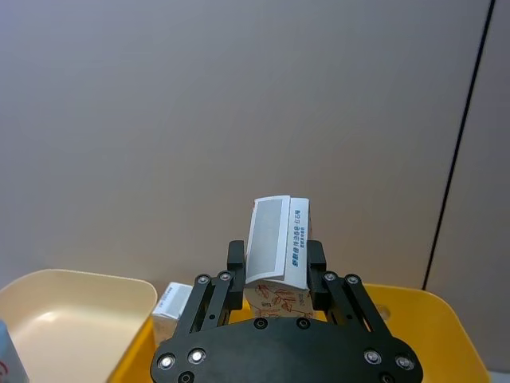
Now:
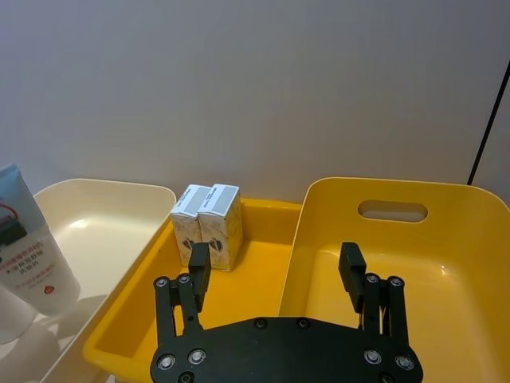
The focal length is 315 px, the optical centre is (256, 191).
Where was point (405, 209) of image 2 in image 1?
hidden
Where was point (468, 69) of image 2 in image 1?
[413, 200]
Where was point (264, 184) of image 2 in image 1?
hidden
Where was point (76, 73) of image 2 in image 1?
[71, 175]
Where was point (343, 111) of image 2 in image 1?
[315, 224]
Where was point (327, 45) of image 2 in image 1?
[302, 173]
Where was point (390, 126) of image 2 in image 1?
[354, 239]
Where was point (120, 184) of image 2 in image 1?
[97, 277]
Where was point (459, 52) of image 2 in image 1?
[405, 187]
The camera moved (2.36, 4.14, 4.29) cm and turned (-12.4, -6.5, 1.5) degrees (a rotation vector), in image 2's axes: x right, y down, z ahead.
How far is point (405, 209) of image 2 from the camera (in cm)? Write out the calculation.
In image 1: hidden, so can't triangulate
Depth ~ 38.3 cm
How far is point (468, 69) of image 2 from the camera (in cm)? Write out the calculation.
In image 1: (413, 200)
Lens distortion: small
With the camera's turn undone = (413, 200) rotated by (12.4, 6.5, -1.5) degrees = (464, 124)
Shift in y = 124 - 69 = 55 px
Pixels from centre = 124 - 191 = -67 px
Depth = (focal length * move down - pixels from centre * move ahead) / shift = (315 * 4.14 - (-67) * 4.29) / 55 = (1304.1 - (-287.43)) / 55 = 1591.53 / 55 = 28.9 cm
